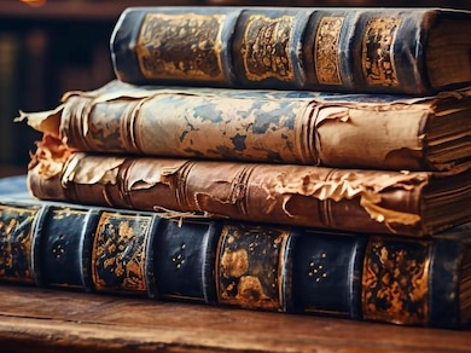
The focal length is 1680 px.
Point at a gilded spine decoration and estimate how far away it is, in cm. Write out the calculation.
Position in the image: (180, 47)
Endpoints: (134, 46), (220, 47)
Size in pixels = √((220 − 134)² + (47 − 46)²) = 86 px
True size ≈ 4.6 cm
Depth = focal length × true size / size in pixels = 1680 × 4.6 / 86 = 89.9 cm
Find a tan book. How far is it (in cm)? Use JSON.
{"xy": [283, 125], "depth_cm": 84.3}
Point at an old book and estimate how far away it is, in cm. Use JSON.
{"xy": [243, 262], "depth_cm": 85.4}
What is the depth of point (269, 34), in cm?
87.5
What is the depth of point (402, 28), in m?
0.836
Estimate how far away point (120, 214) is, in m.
0.889
